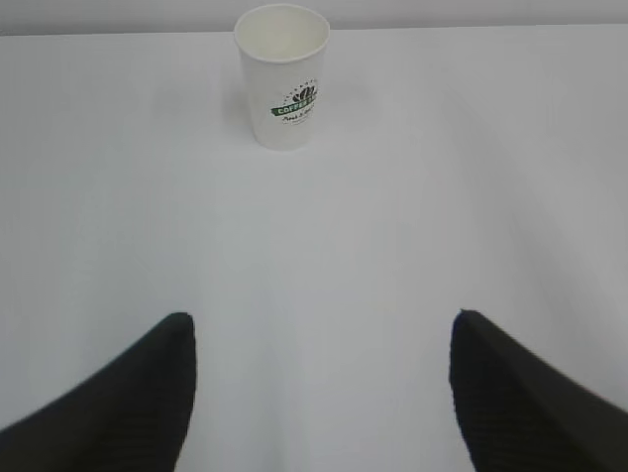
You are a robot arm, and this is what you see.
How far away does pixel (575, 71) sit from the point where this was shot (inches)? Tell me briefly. Maybe 23.8 inches.
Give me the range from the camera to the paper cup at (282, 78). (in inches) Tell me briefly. That's 16.4 inches.
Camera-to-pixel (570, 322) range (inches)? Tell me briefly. I'd say 15.7 inches.
